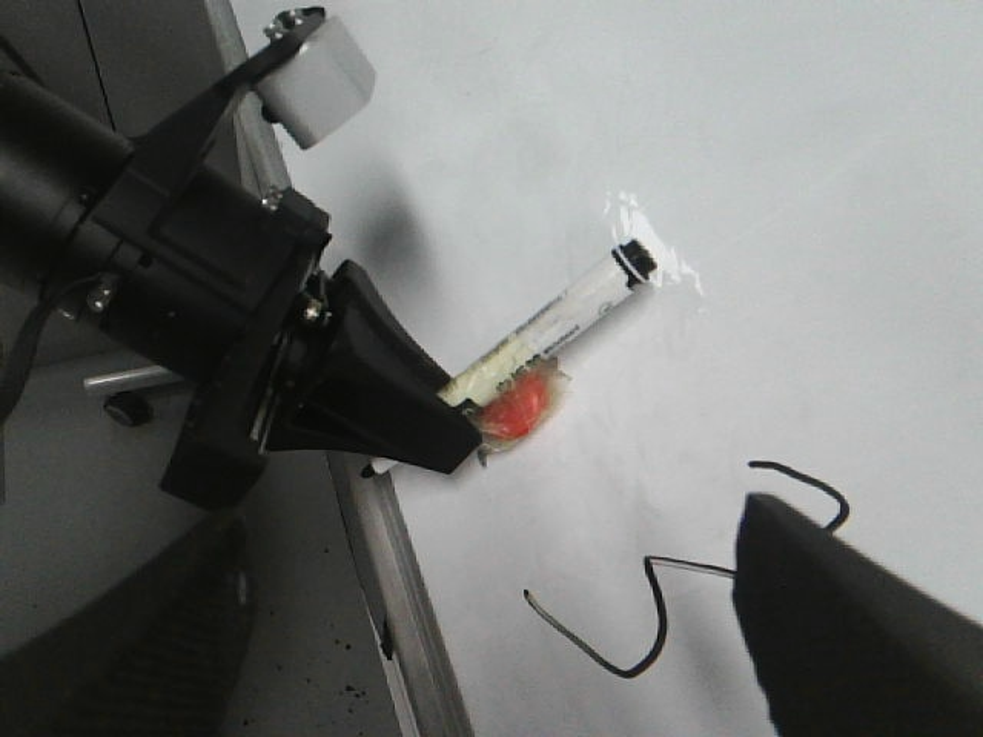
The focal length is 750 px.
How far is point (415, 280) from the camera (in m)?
0.337
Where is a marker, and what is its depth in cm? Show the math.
Location: (625, 267)
Endpoints: (457, 406), (647, 251)
Size in the image = sqrt((647 - 457)^2 + (406 - 251)^2) = 245 px
Physical size: about 8.5 cm
Depth = focal length * physical size / size in the image = 750 * 8.5 / 245 = 26.0 cm
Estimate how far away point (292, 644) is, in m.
1.119
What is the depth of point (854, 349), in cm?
22.2
